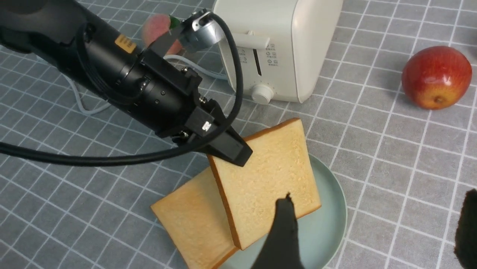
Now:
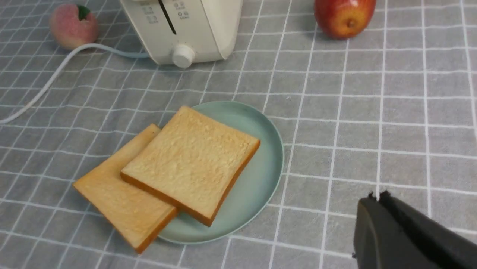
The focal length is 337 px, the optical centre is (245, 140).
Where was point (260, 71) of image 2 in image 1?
[334, 122]
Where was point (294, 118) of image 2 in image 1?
[361, 181]
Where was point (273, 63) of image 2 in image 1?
[349, 116]
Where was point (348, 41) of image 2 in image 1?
[431, 111]
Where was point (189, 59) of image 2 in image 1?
[267, 99]
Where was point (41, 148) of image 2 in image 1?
[120, 148]
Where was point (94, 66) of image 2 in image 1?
hidden
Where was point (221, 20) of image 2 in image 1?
[309, 71]
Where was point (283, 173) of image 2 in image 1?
[344, 237]
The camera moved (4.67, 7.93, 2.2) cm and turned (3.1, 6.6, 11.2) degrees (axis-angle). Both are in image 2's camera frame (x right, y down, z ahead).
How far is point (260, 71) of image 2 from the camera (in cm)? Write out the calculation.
In image 1: (334, 122)
Lens distortion: small
With the camera's turn undone = (334, 122) rotated by (-3.1, -6.6, -11.2) degrees = (290, 128)
Shift in y = 128 - 71 = 57 px
Pixels from centre = 128 - 140 = -12 px
Depth = (focal length * move down - pixels from centre * move ahead) / shift = (337 * 7.93 - (-12) * 2.2) / 57 = (2672.41 - (-26.4)) / 57 = 2698.81 / 57 = 47.3 cm
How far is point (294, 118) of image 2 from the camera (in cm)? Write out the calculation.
In image 1: (361, 181)
Lens distortion: small
With the camera's turn undone = (361, 181) rotated by (-3.1, -6.6, -11.2) degrees = (327, 179)
Shift in y = 179 - 118 = 61 px
Pixels from centre = 179 - 140 = 39 px
Depth = (focal length * move down - pixels from centre * move ahead) / shift = (337 * 7.93 - 39 * 2.2) / 61 = (2672.41 - 85.8) / 61 = 2586.61 / 61 = 42.4 cm
